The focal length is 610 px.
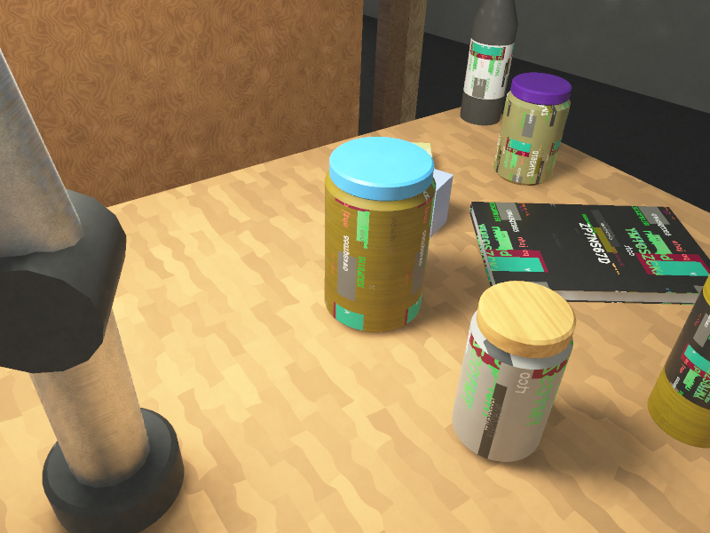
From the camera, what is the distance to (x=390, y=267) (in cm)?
48.4

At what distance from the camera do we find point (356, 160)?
47.0cm

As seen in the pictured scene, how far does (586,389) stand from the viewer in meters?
0.49

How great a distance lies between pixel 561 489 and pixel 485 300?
5.78 inches

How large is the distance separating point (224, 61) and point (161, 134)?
16.3cm

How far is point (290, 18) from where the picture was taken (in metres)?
1.05

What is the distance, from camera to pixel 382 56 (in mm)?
2165

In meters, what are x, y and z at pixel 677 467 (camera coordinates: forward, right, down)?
(0.433, 0.231, 0.144)

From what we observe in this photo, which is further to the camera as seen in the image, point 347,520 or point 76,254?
point 347,520

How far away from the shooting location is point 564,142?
95.23 inches

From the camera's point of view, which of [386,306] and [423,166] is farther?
[386,306]

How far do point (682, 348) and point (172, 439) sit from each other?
0.36m

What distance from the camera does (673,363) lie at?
0.44m

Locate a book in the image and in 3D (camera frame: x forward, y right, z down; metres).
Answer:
(592,251), at (0.617, 0.242, -0.015)

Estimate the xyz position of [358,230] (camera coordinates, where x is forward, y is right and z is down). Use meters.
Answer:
(0.465, 0.002, -0.028)

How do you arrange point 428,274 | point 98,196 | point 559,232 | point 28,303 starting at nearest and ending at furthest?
point 28,303
point 428,274
point 559,232
point 98,196

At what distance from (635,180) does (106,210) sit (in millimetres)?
670

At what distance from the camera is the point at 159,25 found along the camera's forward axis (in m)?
0.93

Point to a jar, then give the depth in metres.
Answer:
[532,128], 0.700 metres
